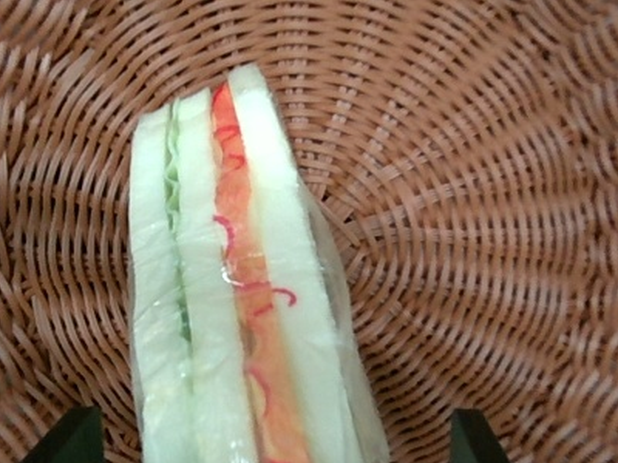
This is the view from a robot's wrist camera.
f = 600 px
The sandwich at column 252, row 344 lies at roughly 5.3 inches from the camera.
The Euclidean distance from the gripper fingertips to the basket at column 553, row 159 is 5.3 inches.
